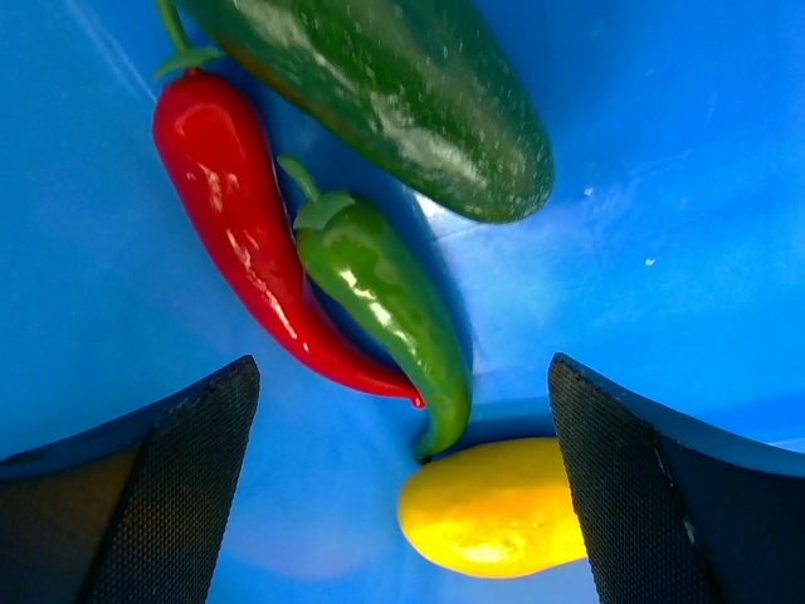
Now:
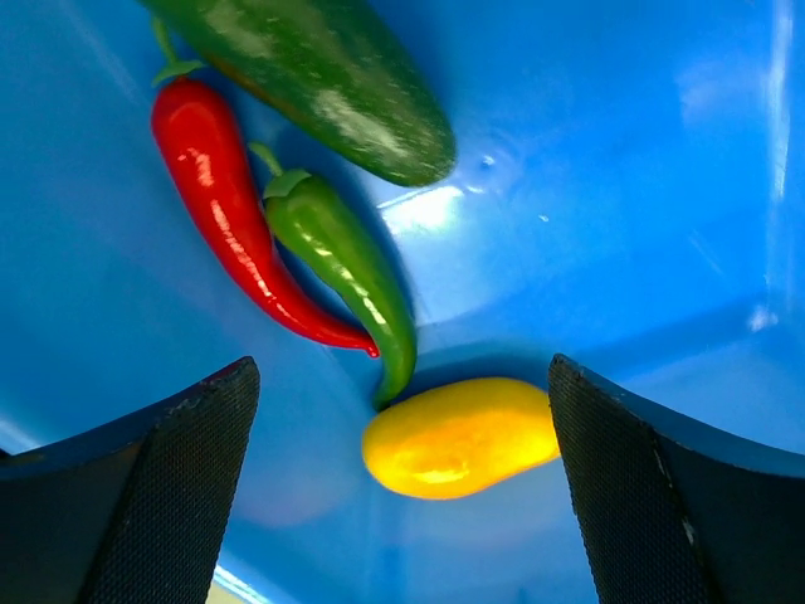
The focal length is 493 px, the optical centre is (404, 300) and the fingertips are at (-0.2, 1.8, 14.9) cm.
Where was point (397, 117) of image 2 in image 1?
[481, 135]
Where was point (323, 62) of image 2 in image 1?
[384, 55]
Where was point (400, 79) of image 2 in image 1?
[489, 80]
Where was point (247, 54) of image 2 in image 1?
[276, 41]
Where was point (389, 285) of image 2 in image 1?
[442, 329]
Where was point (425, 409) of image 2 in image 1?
[476, 472]
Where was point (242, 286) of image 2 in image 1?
[264, 325]
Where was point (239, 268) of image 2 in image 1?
[261, 306]
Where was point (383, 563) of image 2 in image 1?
out of view
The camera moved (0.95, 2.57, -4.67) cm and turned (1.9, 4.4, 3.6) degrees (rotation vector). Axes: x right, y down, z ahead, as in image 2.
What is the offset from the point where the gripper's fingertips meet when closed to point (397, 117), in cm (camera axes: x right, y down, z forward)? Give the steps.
In image 1: (481, 135)
Lens distortion: small
With the camera's turn undone = (481, 135) rotated by (-1.9, -4.4, -3.6) degrees = (432, 151)
Shift in x = 432 - 397 = 35 px
Pixels from centre = 432 - 404 = 28 px
Depth = (focal length · move right - pixels from centre · move ahead) / shift = (493 · 0.95 - 28 · (-4.67)) / 35 = (468.35 - (-130.76)) / 35 = 599.11 / 35 = 17.1 cm
Right of the camera = (x - centre x) · depth / focal length = (397 - 404) · 17.1 / 493 = -0.2 cm
Down from the camera = (y - centre y) · depth / focal length = (117 - 300) · 17.1 / 493 = -6.3 cm
Offset = (right, down, depth) - fingertips = (-0.2, -6.3, 17.1) - (-0.2, 1.8, 14.9) = (0.0, -8.1, 2.2) cm
Between the fingers? no
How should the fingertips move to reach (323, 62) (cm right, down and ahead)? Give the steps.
In image 1: (384, 55)
Lens distortion: small, but the point shifts too little to triangulate reliably
Estimated depth ≈ 15.6 cm
Right of the camera = (x - centre x) · depth / focal length = (323 - 404) · 15.6 / 493 = -2.6 cm
Down from the camera = (y - centre y) · depth / focal length = (62 - 300) · 15.6 / 493 = -7.5 cm
Offset = (right, down, depth) - fingertips = (-2.6, -7.5, 15.6) - (-0.2, 1.8, 14.9) = (-2.4, -9.3, 0.7) cm
Between the fingers? no
